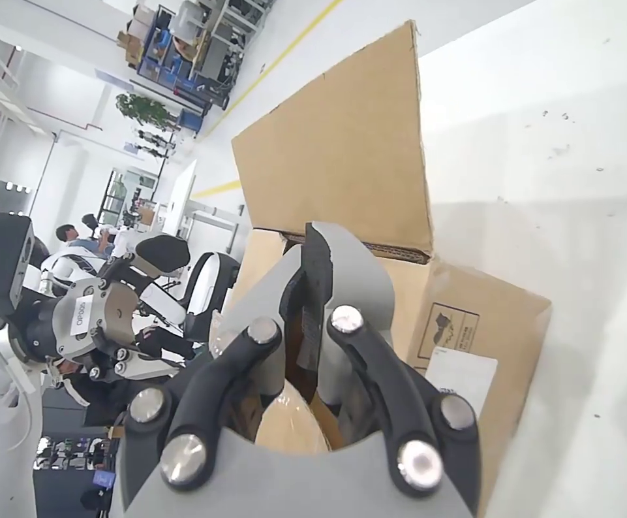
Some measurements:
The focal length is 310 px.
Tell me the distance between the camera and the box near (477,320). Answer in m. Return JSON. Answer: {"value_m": 0.199}
